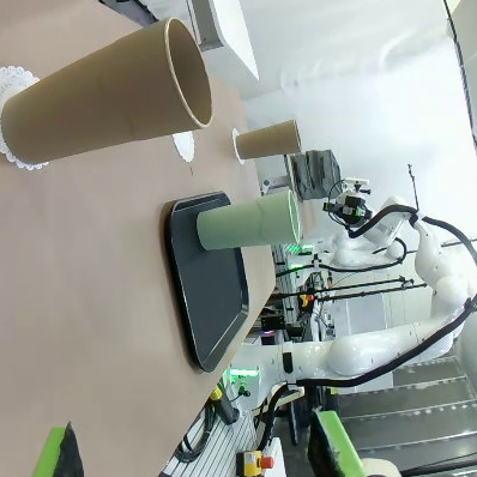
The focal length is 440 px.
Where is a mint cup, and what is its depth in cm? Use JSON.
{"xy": [267, 221], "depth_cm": 65.4}
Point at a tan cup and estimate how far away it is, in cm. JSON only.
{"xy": [142, 89], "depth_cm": 26.4}
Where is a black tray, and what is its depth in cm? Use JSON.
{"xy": [209, 278], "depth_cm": 73.0}
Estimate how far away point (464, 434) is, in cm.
373.9
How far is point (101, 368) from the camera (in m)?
0.413
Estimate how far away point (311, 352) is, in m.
1.152
